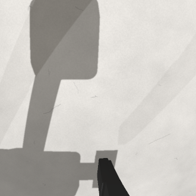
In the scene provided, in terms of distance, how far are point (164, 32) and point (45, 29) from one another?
7.2cm

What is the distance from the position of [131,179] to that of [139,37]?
0.12m

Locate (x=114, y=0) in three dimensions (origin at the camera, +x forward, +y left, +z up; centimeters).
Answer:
(9.8, -1.0, 5.5)

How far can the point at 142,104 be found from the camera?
0.419 ft

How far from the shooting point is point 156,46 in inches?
4.41

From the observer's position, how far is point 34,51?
10.4cm

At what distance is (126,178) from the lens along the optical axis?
157mm

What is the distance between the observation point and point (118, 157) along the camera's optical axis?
0.14m

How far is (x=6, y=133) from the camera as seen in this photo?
124 mm

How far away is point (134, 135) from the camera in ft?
0.45

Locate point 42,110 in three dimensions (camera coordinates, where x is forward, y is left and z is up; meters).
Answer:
(0.120, 0.036, -0.008)

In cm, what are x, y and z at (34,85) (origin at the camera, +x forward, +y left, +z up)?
(11.2, 3.9, 0.8)

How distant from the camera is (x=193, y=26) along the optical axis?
109 millimetres

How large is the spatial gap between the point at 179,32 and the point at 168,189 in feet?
0.51

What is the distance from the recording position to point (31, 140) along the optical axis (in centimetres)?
12.9

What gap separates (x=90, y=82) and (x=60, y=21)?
0.136ft
